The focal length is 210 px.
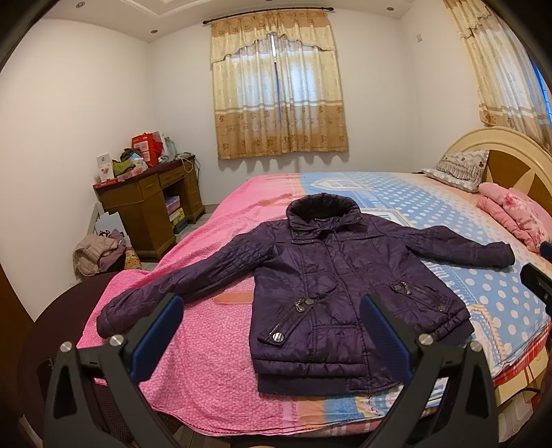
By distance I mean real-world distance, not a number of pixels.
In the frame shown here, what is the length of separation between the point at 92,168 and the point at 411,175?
2.64 metres

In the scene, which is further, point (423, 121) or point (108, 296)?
point (423, 121)

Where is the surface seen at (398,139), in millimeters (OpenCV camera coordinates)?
(1514, -1108, 1948)

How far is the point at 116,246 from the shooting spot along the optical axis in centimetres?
135.0

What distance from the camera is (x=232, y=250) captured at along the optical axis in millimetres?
496

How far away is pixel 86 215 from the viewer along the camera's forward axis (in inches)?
50.25

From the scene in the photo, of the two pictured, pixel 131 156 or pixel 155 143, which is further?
pixel 155 143

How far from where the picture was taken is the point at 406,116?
1.81 meters

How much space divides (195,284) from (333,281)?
275mm

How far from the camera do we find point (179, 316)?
0.10 metres

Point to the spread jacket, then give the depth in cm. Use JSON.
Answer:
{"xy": [332, 285], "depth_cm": 39.2}

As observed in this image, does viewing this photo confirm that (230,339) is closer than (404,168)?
Yes

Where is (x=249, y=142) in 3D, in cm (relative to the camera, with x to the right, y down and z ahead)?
(-20.7, -98.7, 214.1)

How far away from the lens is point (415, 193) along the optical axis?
3.118 feet

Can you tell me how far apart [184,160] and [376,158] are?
212.4cm

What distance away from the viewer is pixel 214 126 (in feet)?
6.97

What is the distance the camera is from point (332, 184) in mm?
1137

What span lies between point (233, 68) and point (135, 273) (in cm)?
230.2
